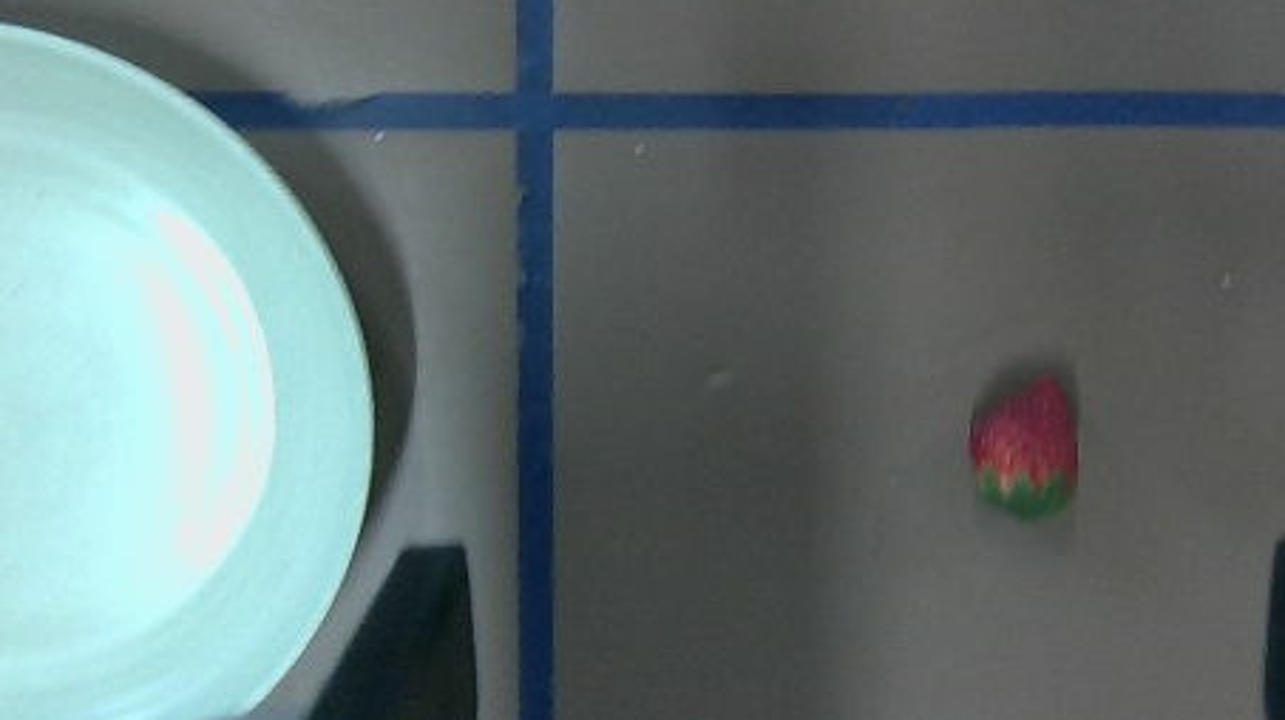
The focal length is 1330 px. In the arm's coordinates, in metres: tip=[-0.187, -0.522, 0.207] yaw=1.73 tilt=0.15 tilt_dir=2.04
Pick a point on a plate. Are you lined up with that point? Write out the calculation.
Plate: pixel (109, 386)
Going straight down, the gripper lands at: (723, 278)
Gap right in the image ≈ -0.160 m
Gap up in the image ≈ -0.021 m
Image right, in the arm's axes = (cos(yaw), sin(yaw)) = (cos(1.73), sin(1.73)) = (-0.159, 0.987)
Image up, in the arm's axes = (-sin(yaw), cos(yaw)) = (-0.987, -0.159)
Move = gap right × image right + gap up × image up = -0.160 × (-0.159, 0.987) + (-0.021) × (-0.987, -0.159) = (0.046, -0.155) m
New position = tip + move = (-0.187, -0.522) + (0.046, -0.155) = (-0.141, -0.677) m
Distance to move = √(0.046² + (-0.155)²) = 0.162 m
Lined up (within 0.02 m)? 0.162 ≥ 0.02, so no
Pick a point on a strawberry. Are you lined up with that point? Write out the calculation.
Strawberry: pixel (1022, 443)
Going straight down, the gripper lands at: (723, 278)
Gap right in the image ≈ 0.079 m
Gap up in the image ≈ -0.045 m
Image right, in the arm's axes = (cos(yaw), sin(yaw)) = (cos(1.73), sin(1.73)) = (-0.159, 0.987)
Image up, in the arm's axes = (-sin(yaw), cos(yaw)) = (-0.987, -0.159)
Move = gap right × image right + gap up × image up = 0.079 × (-0.159, 0.987) + (-0.045) × (-0.987, -0.159) = (0.032, 0.085) m
New position = tip + move = (-0.187, -0.522) + (0.032, 0.085) = (-0.155, -0.437) m
Distance to move = √(0.032² + 0.085²) = 0.091 m
Lined up (within 0.02 m)? 0.091 ≥ 0.02, so no
